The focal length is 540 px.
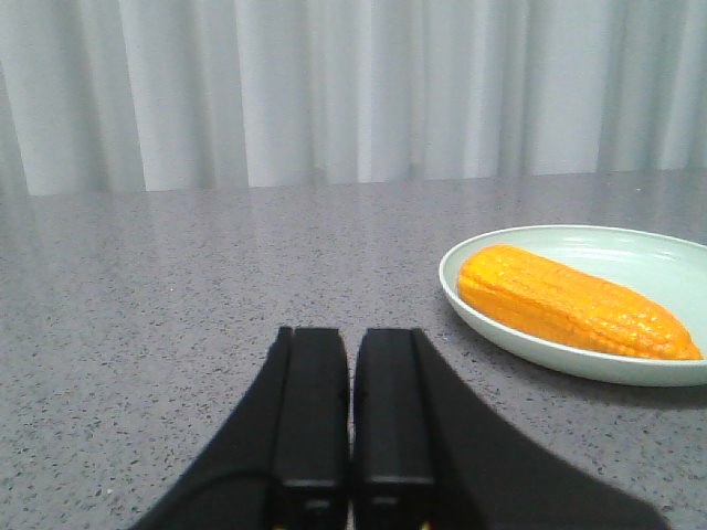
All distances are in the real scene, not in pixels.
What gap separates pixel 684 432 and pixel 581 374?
47 mm

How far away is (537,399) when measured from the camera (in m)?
0.27

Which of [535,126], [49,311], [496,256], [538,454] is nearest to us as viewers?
[538,454]

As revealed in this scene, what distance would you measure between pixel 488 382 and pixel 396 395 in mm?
207

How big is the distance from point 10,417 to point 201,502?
0.868 ft

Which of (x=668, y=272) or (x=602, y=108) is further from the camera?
(x=602, y=108)

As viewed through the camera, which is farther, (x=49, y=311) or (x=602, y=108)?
(x=602, y=108)

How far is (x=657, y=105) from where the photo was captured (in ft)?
2.34

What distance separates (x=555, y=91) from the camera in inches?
27.42

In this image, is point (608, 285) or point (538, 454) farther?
point (608, 285)

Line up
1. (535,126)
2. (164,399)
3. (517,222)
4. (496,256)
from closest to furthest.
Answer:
(164,399), (496,256), (517,222), (535,126)

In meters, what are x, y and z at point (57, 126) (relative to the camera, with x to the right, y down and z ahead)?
(-0.373, -0.144, 0.688)

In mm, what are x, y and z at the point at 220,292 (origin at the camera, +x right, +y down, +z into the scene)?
(-100, 38, 404)

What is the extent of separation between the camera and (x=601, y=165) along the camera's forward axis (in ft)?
2.38

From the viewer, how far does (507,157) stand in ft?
2.40

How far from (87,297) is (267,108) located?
0.36 meters

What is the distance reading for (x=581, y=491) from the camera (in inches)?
2.50

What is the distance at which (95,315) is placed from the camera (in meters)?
0.38

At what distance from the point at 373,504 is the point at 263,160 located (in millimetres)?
660

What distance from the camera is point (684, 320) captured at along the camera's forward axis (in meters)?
0.32

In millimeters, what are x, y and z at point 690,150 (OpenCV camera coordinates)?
(445, -119, 723)

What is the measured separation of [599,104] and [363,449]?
71.4 centimetres

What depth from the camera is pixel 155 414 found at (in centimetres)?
26.9
